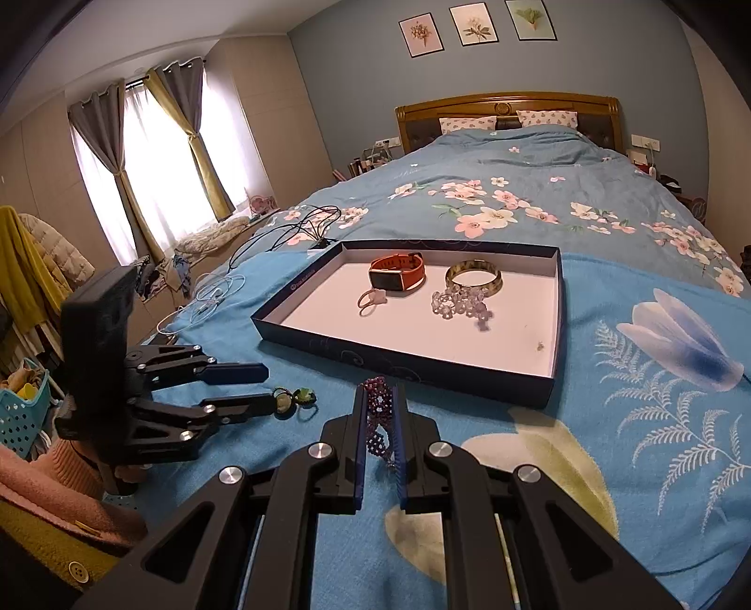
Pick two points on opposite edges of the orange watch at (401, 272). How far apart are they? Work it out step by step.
Physical size ≈ 6.2 cm
Edge pixels: (369, 275), (424, 270)
Size in pixels = sqrt((424 - 369)^2 + (275 - 270)^2) = 55 px
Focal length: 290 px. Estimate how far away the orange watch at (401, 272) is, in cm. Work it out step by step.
Distance from the camera = focal length * physical size / size in pixels = 290 * 6.2 / 55 = 32.7 cm
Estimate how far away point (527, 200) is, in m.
0.680
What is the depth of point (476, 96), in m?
1.550
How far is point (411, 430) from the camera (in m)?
0.085
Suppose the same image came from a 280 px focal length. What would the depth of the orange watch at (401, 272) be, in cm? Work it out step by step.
Distance from the camera = focal length * physical size / size in pixels = 280 * 6.2 / 55 = 31.6 cm
